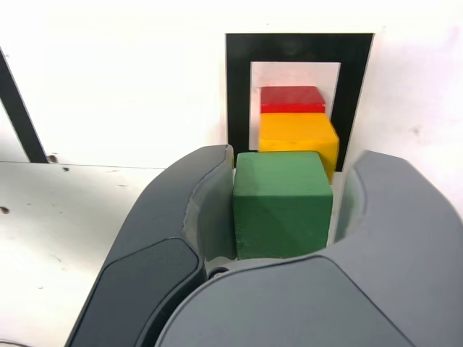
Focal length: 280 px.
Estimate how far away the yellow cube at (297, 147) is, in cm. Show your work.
True span ≈ 3.9 cm
Opposite edges: (259, 147), (338, 147)
Span in the image = 338 - 259 = 79 px
Depth = focal length × true span / span in the image = 280 × 3.9 / 79 = 13.8 cm
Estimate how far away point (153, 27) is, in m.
0.193
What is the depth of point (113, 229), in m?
0.304
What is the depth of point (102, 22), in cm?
19.5
